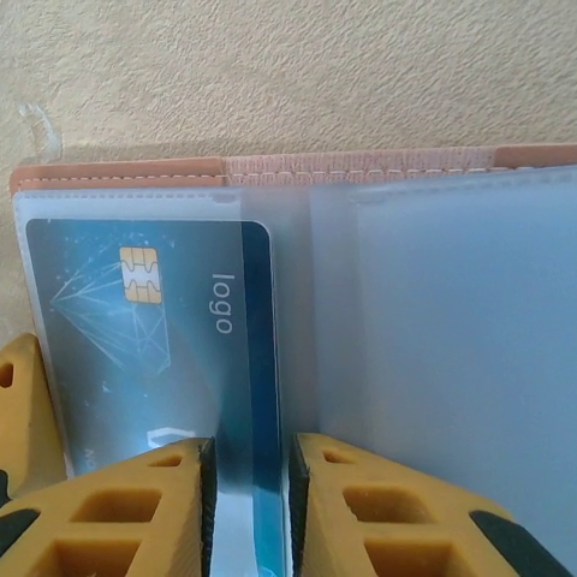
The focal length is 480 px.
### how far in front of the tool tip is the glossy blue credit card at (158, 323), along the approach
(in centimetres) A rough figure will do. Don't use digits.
One centimetre

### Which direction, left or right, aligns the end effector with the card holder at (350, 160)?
Right

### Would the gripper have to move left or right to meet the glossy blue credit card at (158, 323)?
Left

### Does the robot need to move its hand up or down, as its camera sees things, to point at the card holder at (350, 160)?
Up

